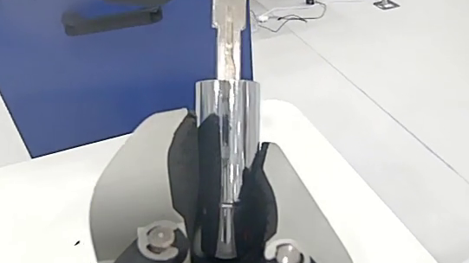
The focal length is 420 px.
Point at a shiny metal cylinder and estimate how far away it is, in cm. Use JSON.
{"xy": [232, 101], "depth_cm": 11.6}
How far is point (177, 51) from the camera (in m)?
0.65
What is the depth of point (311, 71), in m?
2.02
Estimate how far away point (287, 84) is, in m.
1.96
